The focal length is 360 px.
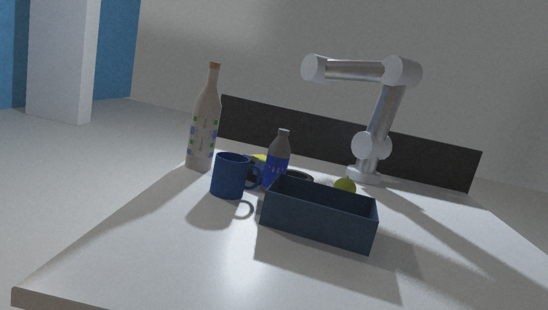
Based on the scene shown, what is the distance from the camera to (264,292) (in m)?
0.539

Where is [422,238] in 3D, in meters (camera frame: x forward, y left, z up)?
(0.879, -0.363, -0.204)

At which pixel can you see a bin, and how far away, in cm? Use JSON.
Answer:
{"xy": [319, 216], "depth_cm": 73.0}

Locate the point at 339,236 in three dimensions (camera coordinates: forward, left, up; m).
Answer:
(0.729, -0.133, -0.164)

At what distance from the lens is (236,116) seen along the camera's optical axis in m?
1.449

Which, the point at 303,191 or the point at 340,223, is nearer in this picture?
the point at 340,223

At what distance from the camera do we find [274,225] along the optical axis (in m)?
0.755

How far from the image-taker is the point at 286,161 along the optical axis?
94.1 cm

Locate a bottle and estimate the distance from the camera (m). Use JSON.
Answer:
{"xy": [205, 123], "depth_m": 0.979}

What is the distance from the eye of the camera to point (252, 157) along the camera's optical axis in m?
1.045

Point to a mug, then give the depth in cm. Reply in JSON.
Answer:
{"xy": [231, 175], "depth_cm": 84.1}

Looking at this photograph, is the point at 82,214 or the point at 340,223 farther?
the point at 82,214

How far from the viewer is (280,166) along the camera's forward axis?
3.072 feet

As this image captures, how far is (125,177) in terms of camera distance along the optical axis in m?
2.520

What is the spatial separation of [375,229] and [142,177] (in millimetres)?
2187

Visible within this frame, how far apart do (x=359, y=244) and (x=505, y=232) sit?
2.000 feet

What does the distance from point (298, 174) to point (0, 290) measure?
1139 mm

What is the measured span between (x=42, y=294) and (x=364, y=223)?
53.7cm

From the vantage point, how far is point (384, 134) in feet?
4.023

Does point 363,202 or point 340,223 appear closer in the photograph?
point 340,223
